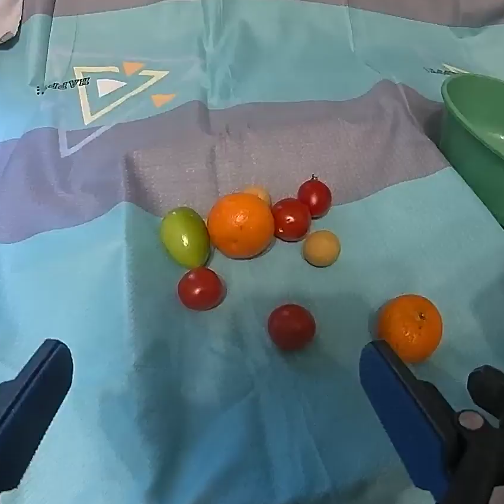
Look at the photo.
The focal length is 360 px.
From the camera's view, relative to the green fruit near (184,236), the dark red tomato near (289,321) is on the right.
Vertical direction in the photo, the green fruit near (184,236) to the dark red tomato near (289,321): down.
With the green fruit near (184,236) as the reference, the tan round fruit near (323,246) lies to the right in the picture.
